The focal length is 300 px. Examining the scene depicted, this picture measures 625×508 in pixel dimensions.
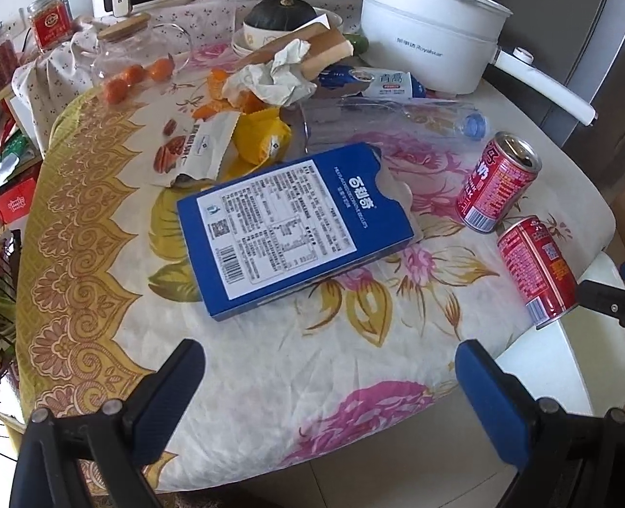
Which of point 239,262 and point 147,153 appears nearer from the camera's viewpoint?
point 239,262

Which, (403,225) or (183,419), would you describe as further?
(403,225)

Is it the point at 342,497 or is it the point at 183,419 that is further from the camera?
the point at 342,497

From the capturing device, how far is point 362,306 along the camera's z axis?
21.0 centimetres

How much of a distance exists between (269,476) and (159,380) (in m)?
0.442

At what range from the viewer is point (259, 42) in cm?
33.0

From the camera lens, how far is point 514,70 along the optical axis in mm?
318

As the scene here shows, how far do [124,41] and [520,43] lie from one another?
2.610ft

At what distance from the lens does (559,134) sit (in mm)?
428

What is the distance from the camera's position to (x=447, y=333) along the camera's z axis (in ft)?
0.655

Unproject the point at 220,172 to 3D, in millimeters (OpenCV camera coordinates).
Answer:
(-77, -68, 235)

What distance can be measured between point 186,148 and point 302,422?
23.9 centimetres

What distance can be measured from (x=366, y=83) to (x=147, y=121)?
276 mm

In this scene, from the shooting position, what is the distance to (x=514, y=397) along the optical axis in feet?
0.213

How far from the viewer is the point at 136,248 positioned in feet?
0.737

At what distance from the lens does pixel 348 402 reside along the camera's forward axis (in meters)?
0.174

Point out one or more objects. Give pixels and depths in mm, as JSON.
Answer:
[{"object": "crumpled tissue", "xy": [274, 75], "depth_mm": 240}]

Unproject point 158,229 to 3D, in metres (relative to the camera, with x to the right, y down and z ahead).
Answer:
(-0.135, -0.022, 0.236)
